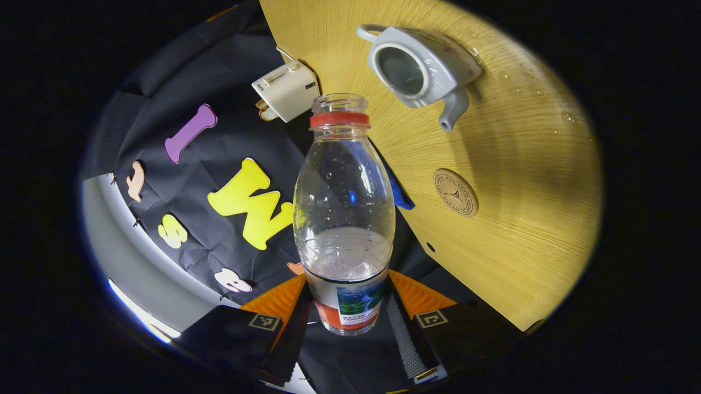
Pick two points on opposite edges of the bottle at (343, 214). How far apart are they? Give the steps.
Real span ≈ 5.6 cm
Endpoints: (294, 214), (395, 214)
Span in the image = 395 - 294 = 101 px
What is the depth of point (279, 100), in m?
0.32
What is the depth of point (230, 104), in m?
0.46
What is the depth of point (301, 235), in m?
0.09
